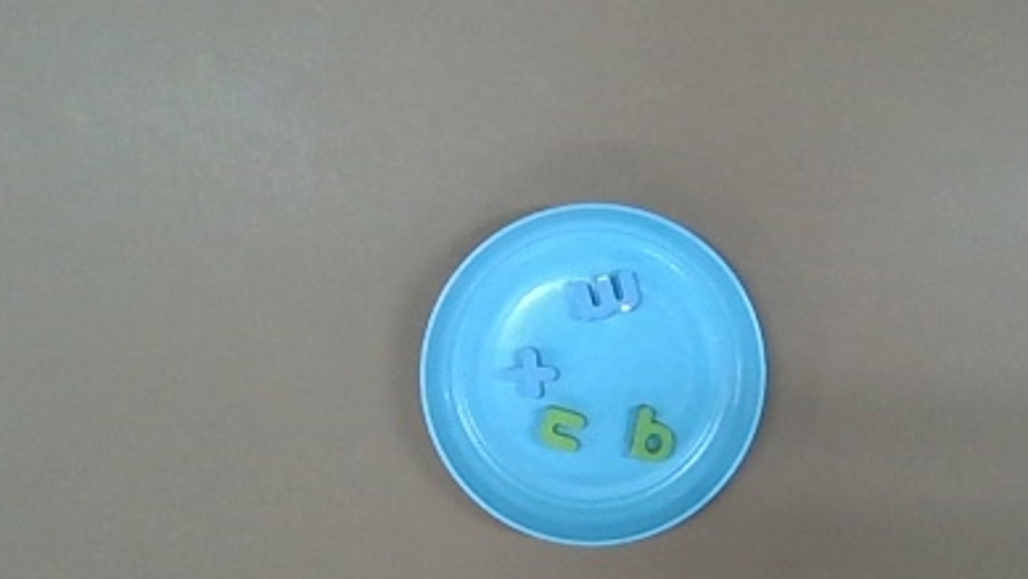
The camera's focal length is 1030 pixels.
<question>I'm about to grab the blue plate near (595, 368). How wide is it in cm? Just the number.</question>
<answer>20</answer>
<question>depth of the blue plate near (595, 368)
I need it in cm. Just the number.</question>
<answer>61</answer>
<question>How far away does the small green lower-case letter near (654, 440) sit from the point where this was shot in cm? Just the number.</question>
<answer>62</answer>
